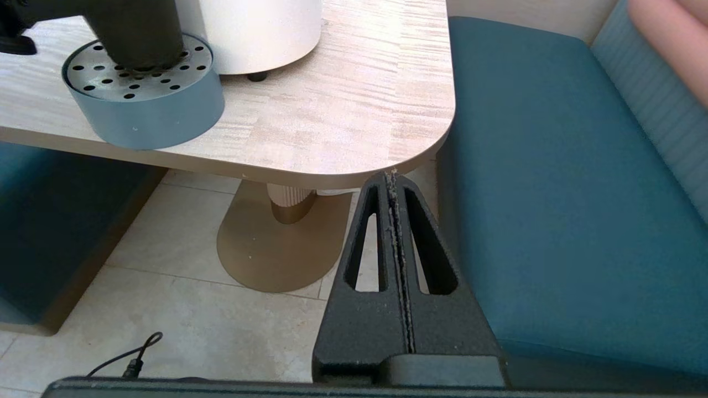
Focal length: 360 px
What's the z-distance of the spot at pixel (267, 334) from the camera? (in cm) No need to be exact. Approximately 93 centimetres.
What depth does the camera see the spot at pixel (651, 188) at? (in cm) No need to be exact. Close to 79 centimetres.
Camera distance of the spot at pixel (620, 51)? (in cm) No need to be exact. Depth: 109 centimetres.
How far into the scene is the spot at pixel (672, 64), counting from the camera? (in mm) That's 875 millimetres.
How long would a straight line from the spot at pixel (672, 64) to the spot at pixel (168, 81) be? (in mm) Straight line: 1123 millimetres.
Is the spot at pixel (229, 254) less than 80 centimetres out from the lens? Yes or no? No.
